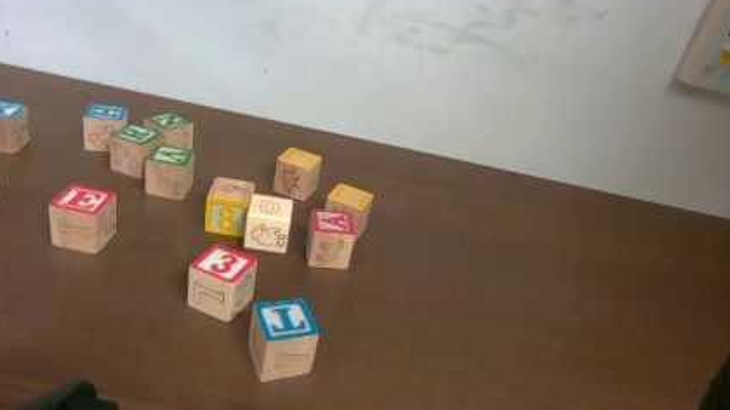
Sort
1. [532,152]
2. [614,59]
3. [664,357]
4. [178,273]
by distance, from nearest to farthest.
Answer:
[178,273], [664,357], [614,59], [532,152]

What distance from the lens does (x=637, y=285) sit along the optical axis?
48.2cm

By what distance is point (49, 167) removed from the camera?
446 mm

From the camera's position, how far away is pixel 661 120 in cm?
60.6

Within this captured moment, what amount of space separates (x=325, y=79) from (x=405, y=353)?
0.336 m

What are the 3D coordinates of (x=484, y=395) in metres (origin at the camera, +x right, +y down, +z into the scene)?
(0.072, 0.114, 0.335)

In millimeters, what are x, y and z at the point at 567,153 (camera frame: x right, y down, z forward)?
(228, -57, 627)

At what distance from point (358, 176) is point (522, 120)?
19.8cm

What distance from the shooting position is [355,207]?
0.434 meters

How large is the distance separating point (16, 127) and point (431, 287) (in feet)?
1.139

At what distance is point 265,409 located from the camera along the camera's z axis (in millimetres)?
295

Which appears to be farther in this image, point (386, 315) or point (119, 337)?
point (386, 315)

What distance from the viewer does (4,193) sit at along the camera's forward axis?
405 millimetres

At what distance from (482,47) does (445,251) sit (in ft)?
0.760

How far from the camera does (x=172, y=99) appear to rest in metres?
0.610

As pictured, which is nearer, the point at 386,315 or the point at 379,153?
the point at 386,315

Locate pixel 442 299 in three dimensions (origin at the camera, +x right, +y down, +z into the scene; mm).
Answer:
(57, 69, 408)

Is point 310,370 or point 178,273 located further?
point 178,273

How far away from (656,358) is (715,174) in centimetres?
33.7

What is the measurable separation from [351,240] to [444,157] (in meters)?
0.263

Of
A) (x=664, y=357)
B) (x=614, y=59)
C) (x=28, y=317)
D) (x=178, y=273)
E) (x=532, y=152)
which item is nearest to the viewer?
(x=28, y=317)

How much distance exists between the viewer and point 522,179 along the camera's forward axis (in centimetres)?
62.6

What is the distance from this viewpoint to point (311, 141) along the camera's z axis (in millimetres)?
594
